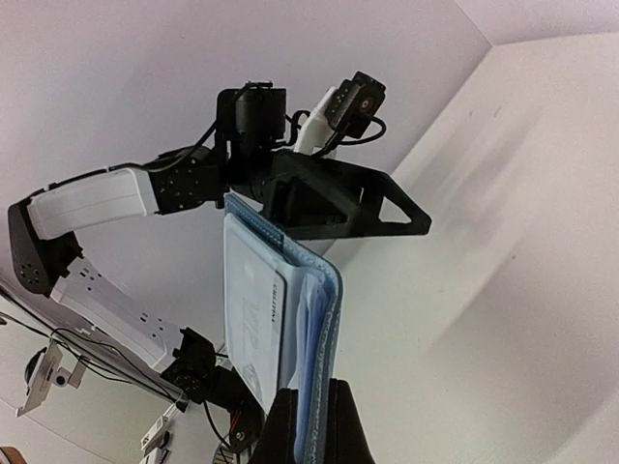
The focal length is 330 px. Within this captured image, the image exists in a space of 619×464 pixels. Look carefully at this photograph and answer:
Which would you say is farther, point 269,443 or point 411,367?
point 411,367

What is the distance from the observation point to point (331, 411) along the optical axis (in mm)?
75

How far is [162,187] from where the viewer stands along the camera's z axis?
32.0 centimetres

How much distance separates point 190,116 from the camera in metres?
0.521

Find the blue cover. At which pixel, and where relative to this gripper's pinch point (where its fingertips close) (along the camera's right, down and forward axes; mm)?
(324, 320), offset (7, -27, 1)

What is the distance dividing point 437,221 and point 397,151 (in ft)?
0.763

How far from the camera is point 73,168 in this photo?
1.670 ft

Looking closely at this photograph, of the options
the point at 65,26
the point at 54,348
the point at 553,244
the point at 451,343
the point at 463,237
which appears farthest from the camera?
the point at 54,348

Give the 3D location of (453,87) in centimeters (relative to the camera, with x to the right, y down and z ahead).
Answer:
(29.9, -28.9, 57.3)

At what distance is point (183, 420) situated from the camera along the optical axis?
2.125ft

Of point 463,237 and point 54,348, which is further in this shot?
point 54,348

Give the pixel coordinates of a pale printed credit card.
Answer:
(256, 324)

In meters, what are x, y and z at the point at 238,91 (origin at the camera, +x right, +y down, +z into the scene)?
(-0.061, -0.135, 0.295)

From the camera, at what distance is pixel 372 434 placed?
0.286 meters

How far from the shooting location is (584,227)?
0.717 ft

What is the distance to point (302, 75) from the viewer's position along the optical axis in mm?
529

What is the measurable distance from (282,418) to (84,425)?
1.711 m

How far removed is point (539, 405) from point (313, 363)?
0.684 ft

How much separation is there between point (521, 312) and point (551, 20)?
491 mm
